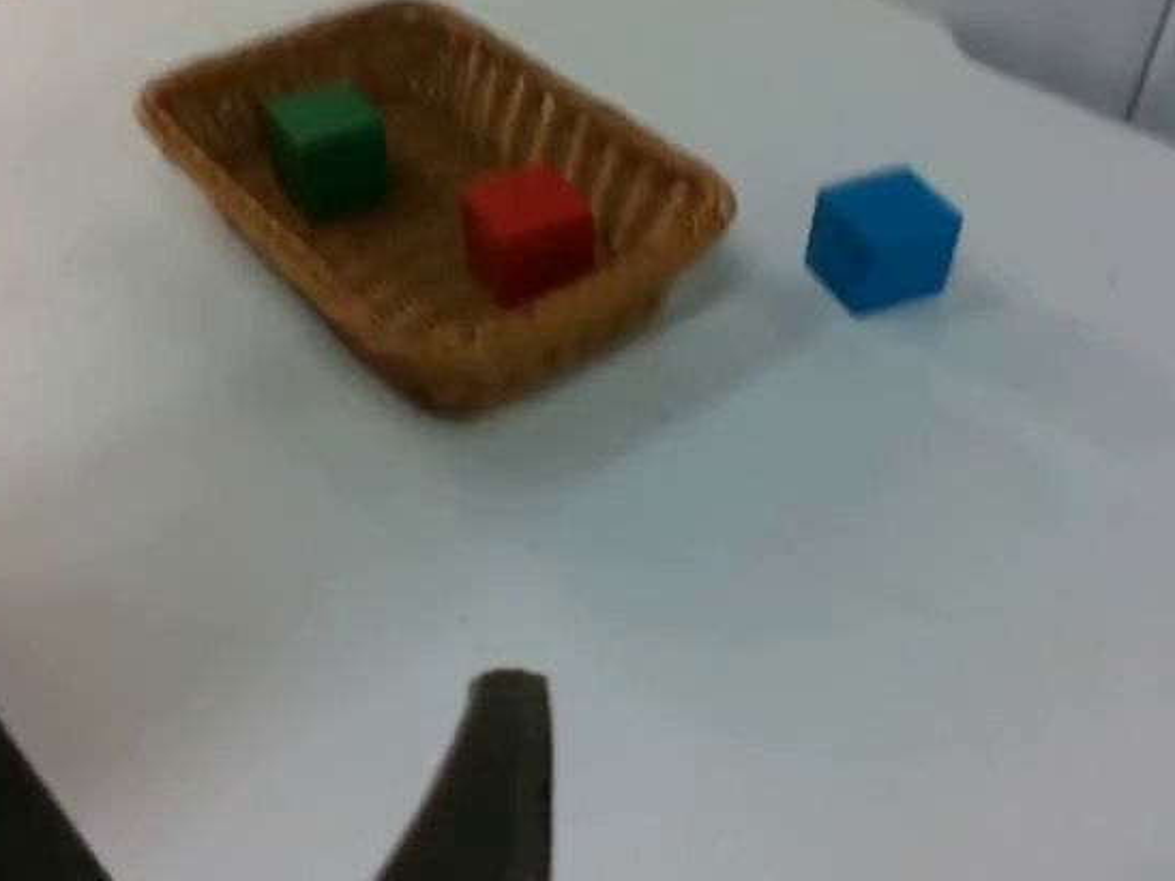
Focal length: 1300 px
Query: After setting the jaws for the blue cube near <882, 236> and then reaching for the basket near <447, 380>, is the jaw gap too narrow or too wide?
[A] too wide
[B] too narrow
Result: [B] too narrow
Query: If only the left half of the picture were kept, would the blue cube near <882, 236> be cropped out?
[A] yes
[B] no
Result: [A] yes
Query: Hit the blue cube near <882, 236> sideways toward the farthest side edge of the frame. Which way is that, right or left?
[A] right
[B] left
Result: [B] left
